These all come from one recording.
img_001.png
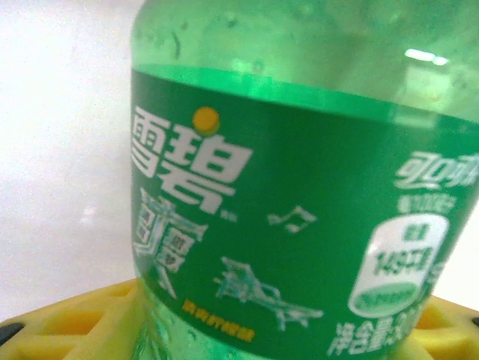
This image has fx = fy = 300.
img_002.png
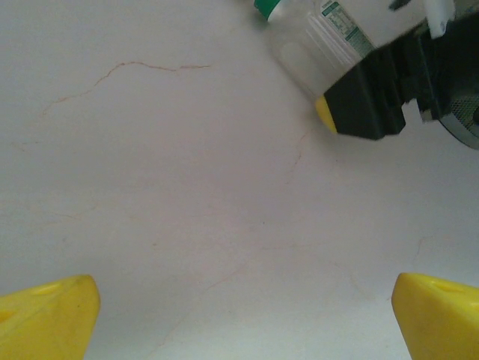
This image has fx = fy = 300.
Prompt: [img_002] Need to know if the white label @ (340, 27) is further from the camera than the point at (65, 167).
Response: Yes

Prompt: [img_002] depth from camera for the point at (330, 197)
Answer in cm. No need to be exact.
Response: About 26 cm

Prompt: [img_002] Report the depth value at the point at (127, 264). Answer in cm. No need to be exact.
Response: About 17 cm

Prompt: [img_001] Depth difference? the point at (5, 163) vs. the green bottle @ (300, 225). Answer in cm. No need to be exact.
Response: About 7 cm

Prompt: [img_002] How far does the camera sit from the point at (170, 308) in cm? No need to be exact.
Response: About 18 cm

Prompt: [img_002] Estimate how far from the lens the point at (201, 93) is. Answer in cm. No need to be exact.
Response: About 23 cm

